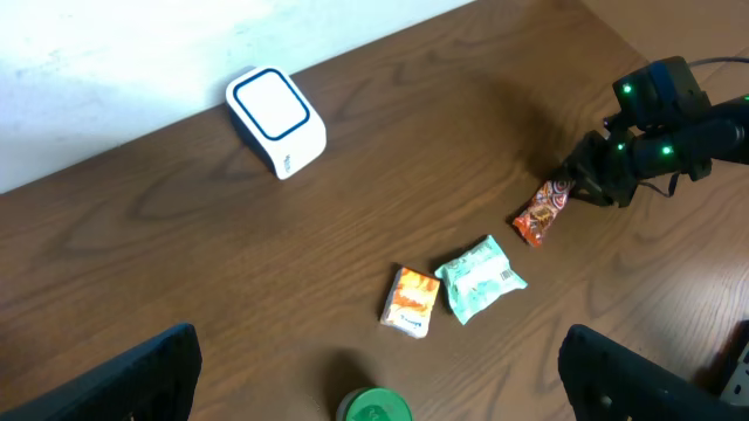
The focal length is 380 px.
the orange packet at pixel column 406, row 315 real width: 5.3 cm.
the green-lidded jar vs the white barcode scanner farther: The white barcode scanner.
lens-to-teal packet at pixel column 480, row 278 distance: 50.1 cm.
